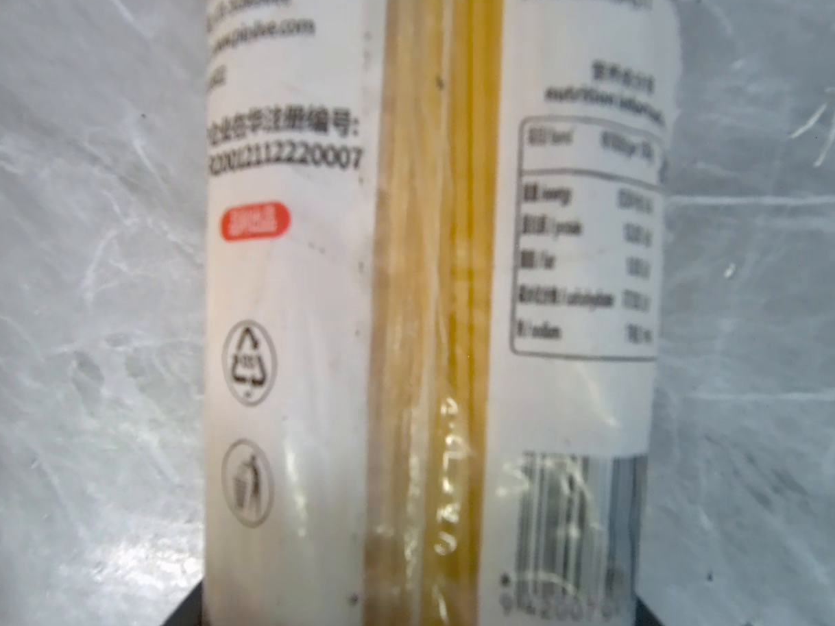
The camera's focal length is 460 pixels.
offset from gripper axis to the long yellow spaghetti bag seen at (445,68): 3 mm right, 88 mm up
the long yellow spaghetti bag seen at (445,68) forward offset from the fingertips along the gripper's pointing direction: 9 mm
